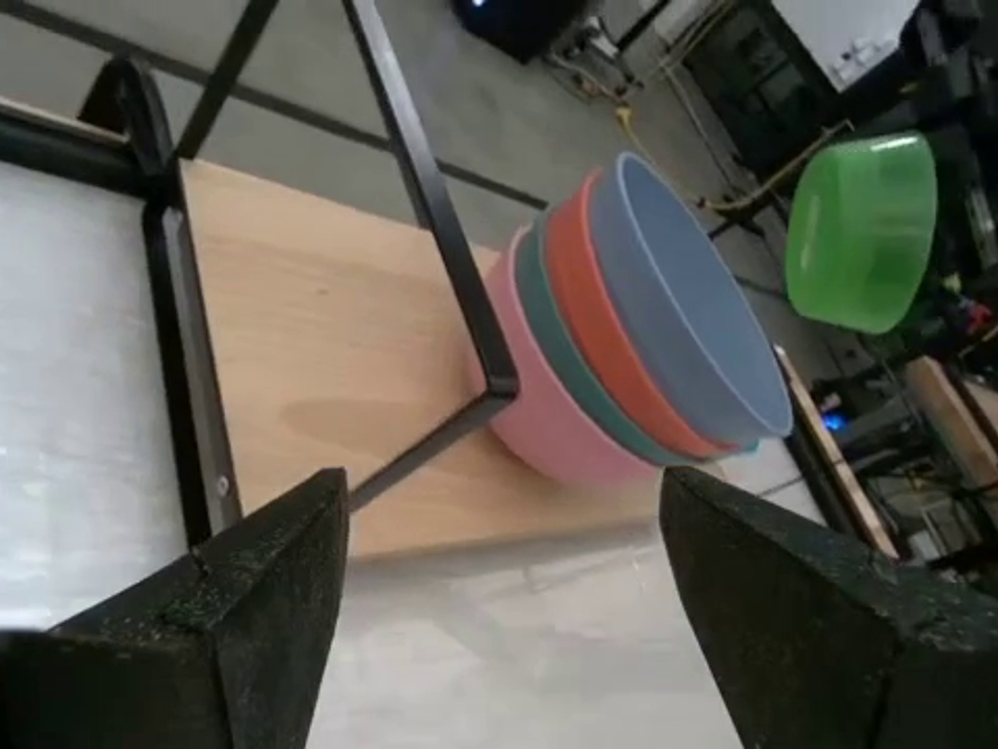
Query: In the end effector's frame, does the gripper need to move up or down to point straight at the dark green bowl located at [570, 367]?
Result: down
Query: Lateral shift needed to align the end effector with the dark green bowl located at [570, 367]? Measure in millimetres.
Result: right: 42 mm
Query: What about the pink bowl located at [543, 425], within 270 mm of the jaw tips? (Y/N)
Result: Y
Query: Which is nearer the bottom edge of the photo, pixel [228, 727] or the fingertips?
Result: pixel [228, 727]
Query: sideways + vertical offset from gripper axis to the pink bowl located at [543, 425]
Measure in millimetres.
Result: right: 34 mm / down: 69 mm
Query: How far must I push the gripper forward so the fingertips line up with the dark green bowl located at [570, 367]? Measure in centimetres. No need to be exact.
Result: 17 cm
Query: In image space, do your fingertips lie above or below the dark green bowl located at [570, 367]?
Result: below
